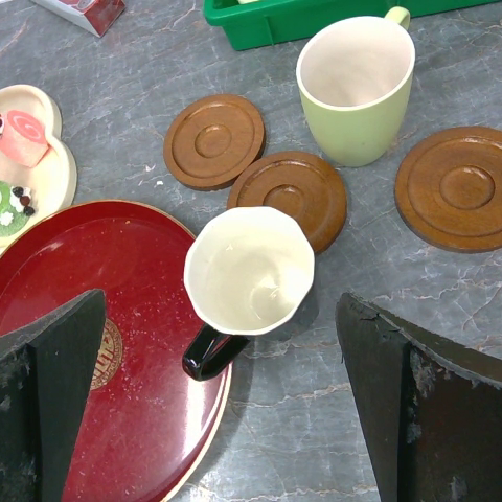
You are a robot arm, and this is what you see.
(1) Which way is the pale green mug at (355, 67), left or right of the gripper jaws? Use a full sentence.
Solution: Horizontally, the pale green mug at (355, 67) is offset from the gripper to the right.
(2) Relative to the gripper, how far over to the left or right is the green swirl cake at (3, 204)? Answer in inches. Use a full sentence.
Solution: Compared with the fingertips, the green swirl cake at (3, 204) sits off to the side by 9.3 in left.
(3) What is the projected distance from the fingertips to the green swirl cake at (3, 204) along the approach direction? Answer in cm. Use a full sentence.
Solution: Counting only the direction the gripper points, the green swirl cake at (3, 204) is ahead of the jaw tips by 24.6 cm.
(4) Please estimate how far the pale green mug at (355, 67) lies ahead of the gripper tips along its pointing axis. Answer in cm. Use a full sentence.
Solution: Only counting the approach direction, the pale green mug at (355, 67) is forward of the fingertip plane by 24.6 cm.
